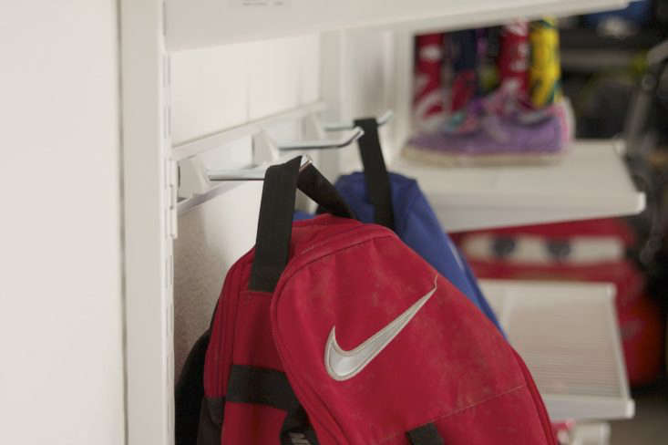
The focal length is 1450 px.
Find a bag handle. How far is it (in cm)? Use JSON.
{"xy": [283, 217], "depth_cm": 116.8}
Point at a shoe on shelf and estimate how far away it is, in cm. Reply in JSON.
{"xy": [498, 138], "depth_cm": 213.5}
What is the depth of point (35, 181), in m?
1.028
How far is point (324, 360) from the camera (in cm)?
111.2
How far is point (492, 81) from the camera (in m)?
2.515
